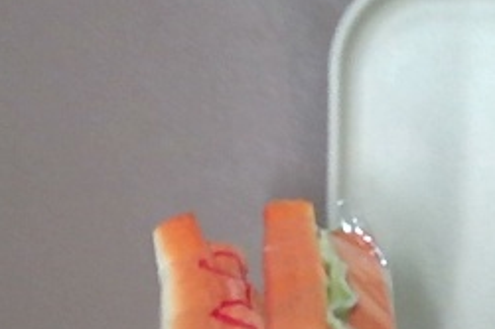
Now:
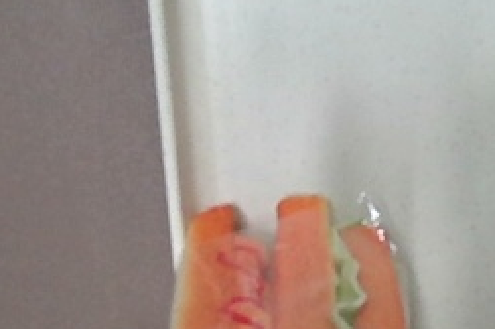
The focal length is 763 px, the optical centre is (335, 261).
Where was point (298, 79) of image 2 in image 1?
[424, 203]
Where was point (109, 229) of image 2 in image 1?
hidden
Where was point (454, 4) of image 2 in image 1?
out of view
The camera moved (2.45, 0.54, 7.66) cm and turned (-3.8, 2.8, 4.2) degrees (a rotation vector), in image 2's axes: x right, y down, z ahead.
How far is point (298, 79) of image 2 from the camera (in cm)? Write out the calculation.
Match in image 1: (424, 203)
Lens distortion: small
With the camera's turn undone = (424, 203) rotated by (3.8, -2.8, -4.2) degrees = (381, 147)
Disparity in x = 381 - 298 = 83 px
Pixels from centre = 381 - 335 = 46 px
Depth = (focal length * move right - pixels from centre * move ahead) / disparity = (763 * 2.45 - 46 * 7.66) / 83 = (1869.35 - 352.36) / 83 = 1516.99 / 83 = 18.3 cm
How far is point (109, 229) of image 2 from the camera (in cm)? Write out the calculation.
Match in image 1: hidden, so can't triangulate
Depth by eye ≈ 19.7 cm
